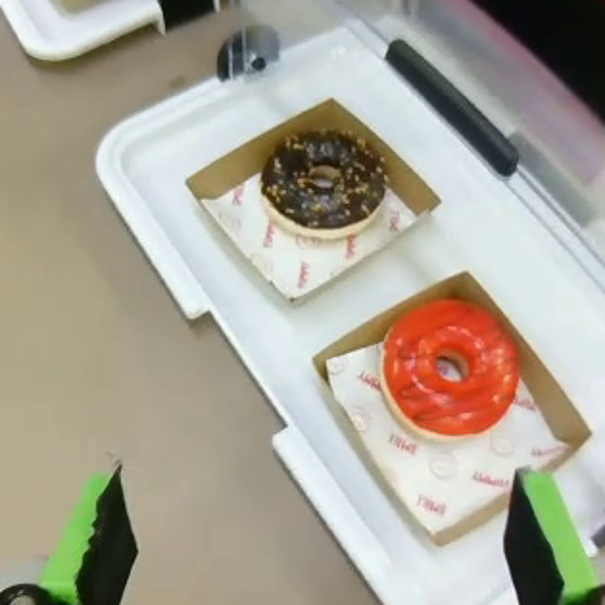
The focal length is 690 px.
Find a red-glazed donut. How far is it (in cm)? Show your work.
Position in the image: (454, 333)
Endpoints: (450, 300), (450, 436)
Span in pixels = 436 − 300 = 136 px
Actual span ≈ 9.0 cm
Distance from the camera = focal length × actual span ÷ span in pixels = 690 × 9.0 ÷ 136 = 45.7 cm
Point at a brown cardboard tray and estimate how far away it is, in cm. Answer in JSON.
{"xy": [561, 415], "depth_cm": 43.5}
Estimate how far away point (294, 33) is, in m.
0.540
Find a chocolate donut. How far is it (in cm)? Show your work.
Position in the image: (323, 179)
Endpoints: (262, 184), (387, 184)
Span in pixels = 387 − 262 = 125 px
Actual span ≈ 9.1 cm
Distance from the camera = focal length × actual span ÷ span in pixels = 690 × 9.1 ÷ 125 = 50.2 cm
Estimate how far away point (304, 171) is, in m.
0.507
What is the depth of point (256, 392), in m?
0.463
